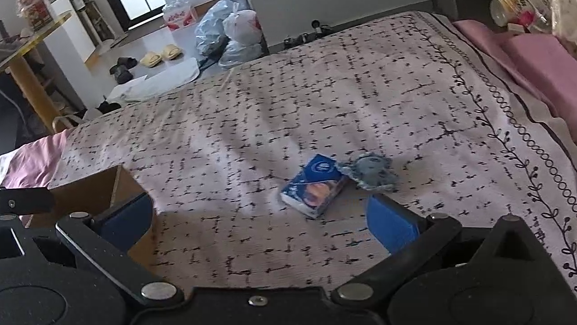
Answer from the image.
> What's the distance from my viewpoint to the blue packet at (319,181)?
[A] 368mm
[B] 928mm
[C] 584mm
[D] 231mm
[A]
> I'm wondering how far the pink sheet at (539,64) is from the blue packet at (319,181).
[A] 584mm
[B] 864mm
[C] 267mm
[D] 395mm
[D]
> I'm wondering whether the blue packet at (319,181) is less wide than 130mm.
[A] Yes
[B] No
[A]
